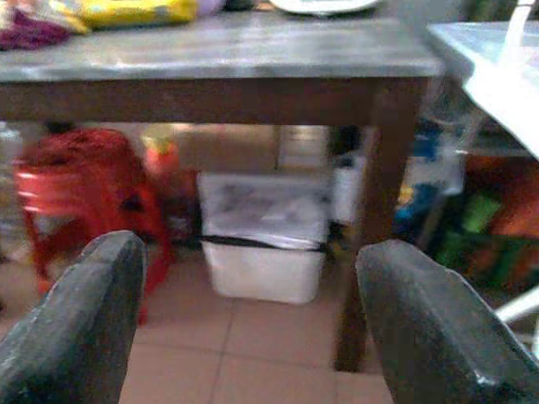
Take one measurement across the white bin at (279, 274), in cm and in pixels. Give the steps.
Actual span ~ 29.1 cm
Edges: (209, 268), (318, 278)
Span in the image = sqrt((318 - 209)**2 + (278 - 268)**2) = 109 px
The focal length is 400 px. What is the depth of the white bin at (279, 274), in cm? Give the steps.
Distance from the camera = focal length * actual span / span in the image = 400 * 29.1 / 109 = 106.8 cm
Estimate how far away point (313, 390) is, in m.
0.893
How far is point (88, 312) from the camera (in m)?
0.066
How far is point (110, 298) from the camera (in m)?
0.073
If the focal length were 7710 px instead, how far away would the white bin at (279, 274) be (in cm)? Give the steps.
Distance from the camera = focal length * actual span / span in the image = 7710 * 29.1 / 109 = 2058.4 cm
